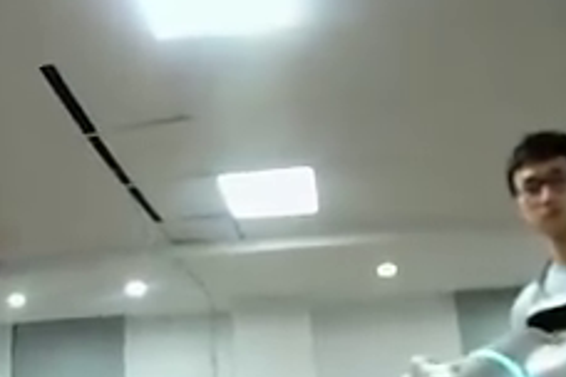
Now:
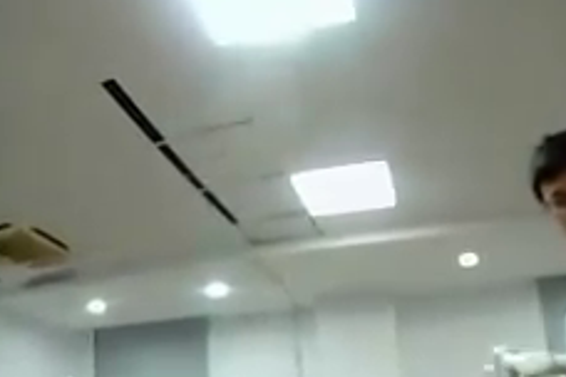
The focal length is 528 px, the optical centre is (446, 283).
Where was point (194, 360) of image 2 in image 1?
[111, 360]
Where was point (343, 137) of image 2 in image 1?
[273, 141]
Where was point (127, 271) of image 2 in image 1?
[49, 265]
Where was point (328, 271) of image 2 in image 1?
[248, 275]
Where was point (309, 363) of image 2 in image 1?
[224, 367]
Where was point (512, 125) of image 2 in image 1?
[445, 139]
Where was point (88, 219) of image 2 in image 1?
[13, 209]
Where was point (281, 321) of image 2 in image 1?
[198, 323]
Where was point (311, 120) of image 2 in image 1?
[242, 121]
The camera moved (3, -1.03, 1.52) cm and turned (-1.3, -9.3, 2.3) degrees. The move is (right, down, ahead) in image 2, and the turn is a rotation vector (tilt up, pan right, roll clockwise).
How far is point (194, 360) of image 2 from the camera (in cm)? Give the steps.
Same point in image 1: (111, 360)
Lens distortion: too large to triangulate
Estimated depth ~ 474.2 cm
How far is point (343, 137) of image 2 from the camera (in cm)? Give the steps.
Same point in image 1: (273, 141)
Lens distortion: too large to triangulate
Estimated depth ~ 272.7 cm
